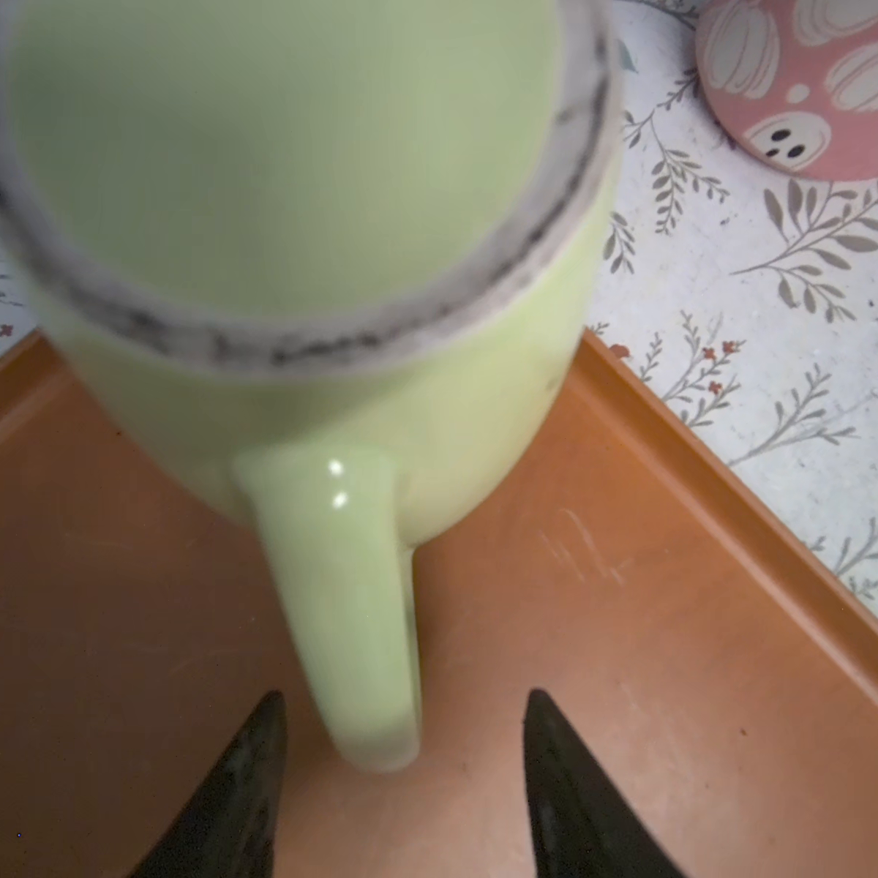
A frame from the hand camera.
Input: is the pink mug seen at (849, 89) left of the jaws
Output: no
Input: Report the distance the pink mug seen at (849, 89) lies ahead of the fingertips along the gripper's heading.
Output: 9.2cm
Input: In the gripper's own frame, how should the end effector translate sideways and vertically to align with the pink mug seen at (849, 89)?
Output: right by 11.8cm, up by 10.6cm
